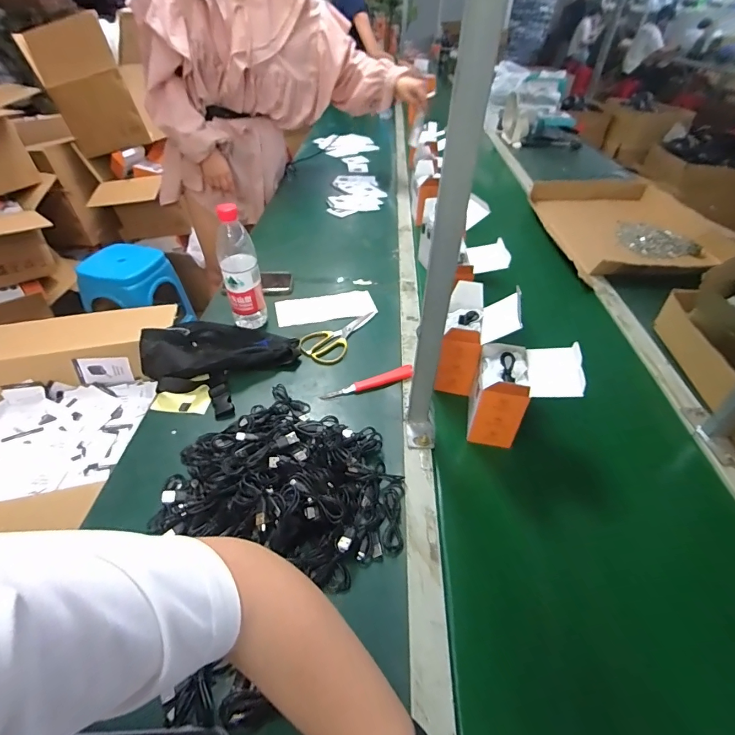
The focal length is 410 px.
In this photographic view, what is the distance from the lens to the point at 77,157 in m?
1.74

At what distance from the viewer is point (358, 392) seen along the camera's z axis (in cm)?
66.6

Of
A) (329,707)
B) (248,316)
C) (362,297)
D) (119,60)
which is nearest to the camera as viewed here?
(329,707)

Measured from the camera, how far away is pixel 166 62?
3.478 ft

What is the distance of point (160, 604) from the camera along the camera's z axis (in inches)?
7.49

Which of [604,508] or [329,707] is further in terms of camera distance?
[604,508]

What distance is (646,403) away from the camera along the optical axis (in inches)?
27.39

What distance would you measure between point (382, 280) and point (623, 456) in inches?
22.73

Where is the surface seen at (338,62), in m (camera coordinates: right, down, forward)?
(-0.084, -0.885, 1.188)

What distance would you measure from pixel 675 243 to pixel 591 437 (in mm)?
686

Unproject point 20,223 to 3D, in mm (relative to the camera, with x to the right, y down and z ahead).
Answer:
(-1242, -513, 1463)

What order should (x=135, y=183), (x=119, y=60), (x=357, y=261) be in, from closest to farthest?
(x=357, y=261)
(x=119, y=60)
(x=135, y=183)

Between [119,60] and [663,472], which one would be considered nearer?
[663,472]

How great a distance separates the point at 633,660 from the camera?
43.0 cm

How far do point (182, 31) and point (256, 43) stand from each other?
187 mm

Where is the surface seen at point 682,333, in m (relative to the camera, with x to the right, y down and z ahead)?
(0.562, -0.061, 0.731)

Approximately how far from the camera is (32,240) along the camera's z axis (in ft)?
5.08

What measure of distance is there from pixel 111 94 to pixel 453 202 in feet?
5.83

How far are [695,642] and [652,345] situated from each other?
51.2 cm

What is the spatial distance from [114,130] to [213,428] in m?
1.64

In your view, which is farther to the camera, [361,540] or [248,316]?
[248,316]

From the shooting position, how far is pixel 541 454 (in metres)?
0.72

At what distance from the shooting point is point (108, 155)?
5.536ft
